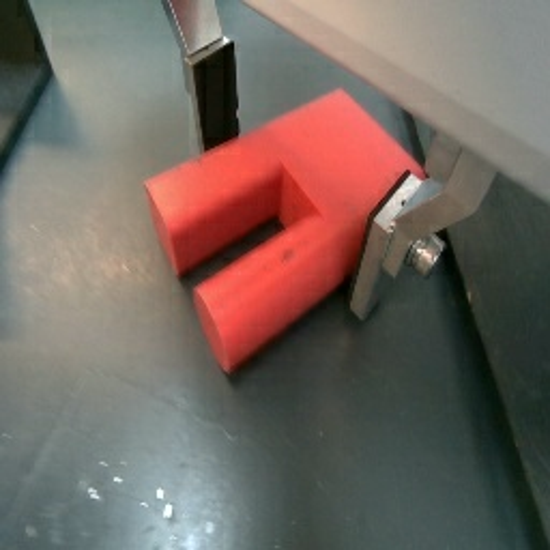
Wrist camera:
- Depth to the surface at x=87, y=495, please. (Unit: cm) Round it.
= 10
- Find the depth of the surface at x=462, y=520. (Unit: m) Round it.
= 0.10
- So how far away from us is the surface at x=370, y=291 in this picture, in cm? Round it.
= 12
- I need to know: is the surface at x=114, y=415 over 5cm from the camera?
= Yes.
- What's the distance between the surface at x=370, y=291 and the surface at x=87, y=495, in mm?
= 106
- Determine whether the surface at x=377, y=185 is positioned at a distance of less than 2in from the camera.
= No.
